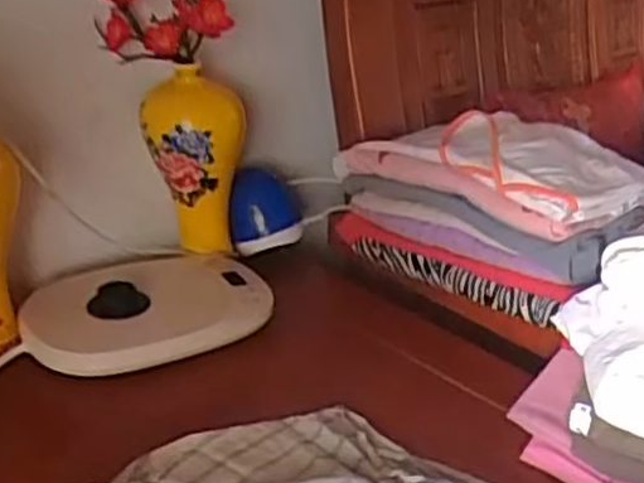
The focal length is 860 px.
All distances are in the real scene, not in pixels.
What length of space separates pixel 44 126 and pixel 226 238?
0.652 feet

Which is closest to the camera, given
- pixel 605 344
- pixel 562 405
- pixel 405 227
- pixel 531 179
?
pixel 605 344

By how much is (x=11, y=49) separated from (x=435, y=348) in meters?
0.474

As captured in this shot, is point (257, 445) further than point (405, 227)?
No

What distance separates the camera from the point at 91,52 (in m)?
0.820

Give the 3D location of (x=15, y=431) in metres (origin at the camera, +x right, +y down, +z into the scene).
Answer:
(-0.247, 0.156, 0.730)

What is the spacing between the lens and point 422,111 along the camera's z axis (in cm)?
103.9

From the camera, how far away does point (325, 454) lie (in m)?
0.674

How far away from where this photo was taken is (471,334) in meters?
0.848

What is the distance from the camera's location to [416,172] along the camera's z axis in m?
0.816

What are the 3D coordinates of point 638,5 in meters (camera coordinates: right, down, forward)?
(0.498, -0.370, 1.353)

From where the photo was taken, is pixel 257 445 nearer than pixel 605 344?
No

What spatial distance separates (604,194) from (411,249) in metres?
0.200

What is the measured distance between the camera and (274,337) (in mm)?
849

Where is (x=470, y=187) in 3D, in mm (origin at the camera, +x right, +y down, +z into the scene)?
(133, -48, 772)

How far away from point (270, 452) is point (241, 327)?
187 millimetres

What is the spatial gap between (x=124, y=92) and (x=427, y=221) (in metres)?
0.299

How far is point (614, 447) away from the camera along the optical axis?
59.8 centimetres

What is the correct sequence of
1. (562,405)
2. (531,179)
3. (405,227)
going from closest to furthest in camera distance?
(562,405), (531,179), (405,227)

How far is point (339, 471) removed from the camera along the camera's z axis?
0.656 metres

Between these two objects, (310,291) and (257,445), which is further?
(310,291)

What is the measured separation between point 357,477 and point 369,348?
0.249 m

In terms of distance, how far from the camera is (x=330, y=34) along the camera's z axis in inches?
36.26
